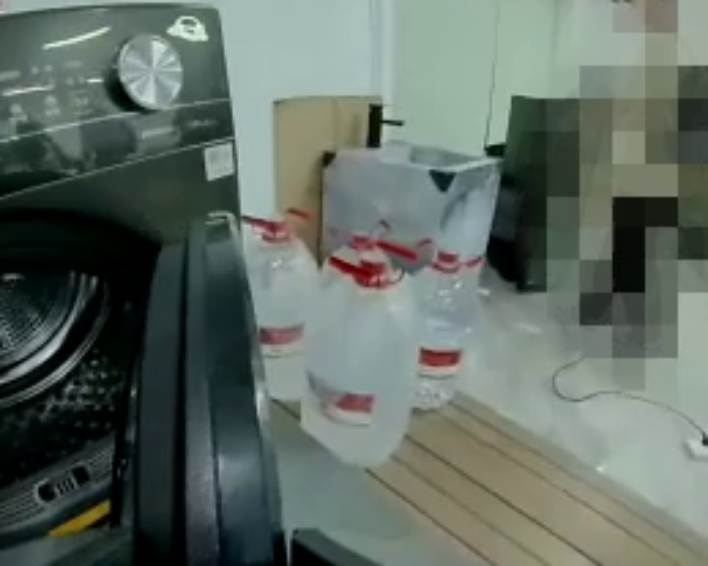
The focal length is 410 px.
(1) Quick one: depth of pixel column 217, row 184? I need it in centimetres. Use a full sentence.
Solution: The distance from the camera to pixel column 217, row 184 is 41.3 centimetres.
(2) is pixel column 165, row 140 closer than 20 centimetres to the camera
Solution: No
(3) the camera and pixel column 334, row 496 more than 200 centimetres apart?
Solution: No
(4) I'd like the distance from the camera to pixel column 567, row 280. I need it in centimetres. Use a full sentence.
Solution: The camera sees pixel column 567, row 280 at a depth of 262.3 centimetres.
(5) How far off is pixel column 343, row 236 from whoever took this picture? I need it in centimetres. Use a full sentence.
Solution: In camera coordinates, pixel column 343, row 236 has a depth of 155.7 centimetres.
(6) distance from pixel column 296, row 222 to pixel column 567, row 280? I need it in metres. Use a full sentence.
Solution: Pixel column 567, row 280 lies at a distance from pixel column 296, row 222 of about 2.084 metres.
